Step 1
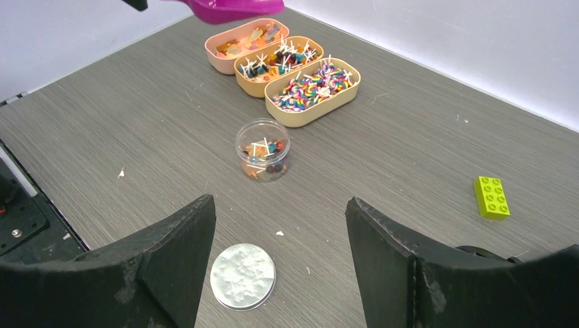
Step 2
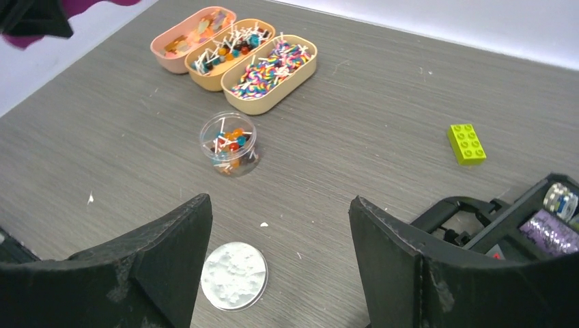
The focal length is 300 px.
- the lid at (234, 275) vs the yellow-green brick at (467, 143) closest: The lid
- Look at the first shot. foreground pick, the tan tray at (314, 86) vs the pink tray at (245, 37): The tan tray
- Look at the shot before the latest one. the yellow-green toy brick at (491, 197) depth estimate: 43.7 centimetres
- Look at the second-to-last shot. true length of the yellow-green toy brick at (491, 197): 6.8 centimetres
